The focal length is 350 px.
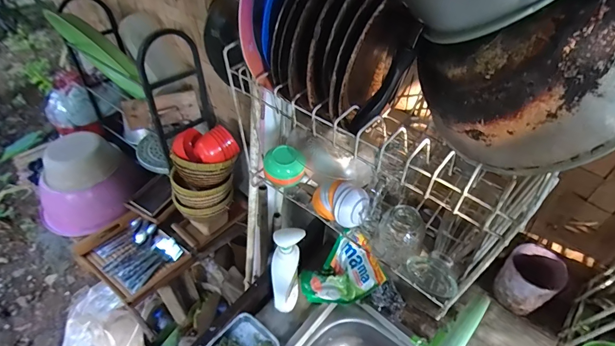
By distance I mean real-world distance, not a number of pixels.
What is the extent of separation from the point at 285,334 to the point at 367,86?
1.908ft

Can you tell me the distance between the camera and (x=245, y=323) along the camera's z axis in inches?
30.41

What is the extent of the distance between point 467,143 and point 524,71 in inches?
4.09

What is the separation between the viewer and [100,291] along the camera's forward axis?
1.562m

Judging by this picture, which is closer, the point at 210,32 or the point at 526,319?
the point at 526,319

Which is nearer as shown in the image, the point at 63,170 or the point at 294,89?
the point at 294,89

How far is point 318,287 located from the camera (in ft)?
2.625

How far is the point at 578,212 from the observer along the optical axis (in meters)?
0.547

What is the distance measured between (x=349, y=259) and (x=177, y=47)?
0.772 metres

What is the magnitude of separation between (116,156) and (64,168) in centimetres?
17.8

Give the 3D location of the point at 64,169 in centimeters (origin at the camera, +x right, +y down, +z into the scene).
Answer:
(-83.2, -1.2, 121.4)

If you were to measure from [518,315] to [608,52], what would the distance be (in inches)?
20.19

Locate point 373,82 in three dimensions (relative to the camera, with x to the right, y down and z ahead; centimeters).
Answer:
(9.2, -12.7, 49.6)

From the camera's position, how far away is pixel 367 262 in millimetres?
792

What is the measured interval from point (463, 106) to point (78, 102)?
4.716 ft

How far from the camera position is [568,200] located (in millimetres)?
550

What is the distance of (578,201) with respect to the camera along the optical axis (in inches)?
21.23

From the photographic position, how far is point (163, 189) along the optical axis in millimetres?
1345

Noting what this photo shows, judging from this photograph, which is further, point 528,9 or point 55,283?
point 55,283

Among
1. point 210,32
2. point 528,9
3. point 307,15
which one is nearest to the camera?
point 528,9

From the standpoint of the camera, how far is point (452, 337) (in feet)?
1.547

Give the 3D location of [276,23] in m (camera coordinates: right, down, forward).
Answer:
(-0.036, -0.178, 0.420)

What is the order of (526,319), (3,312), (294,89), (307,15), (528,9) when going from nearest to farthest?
(528,9), (307,15), (294,89), (526,319), (3,312)
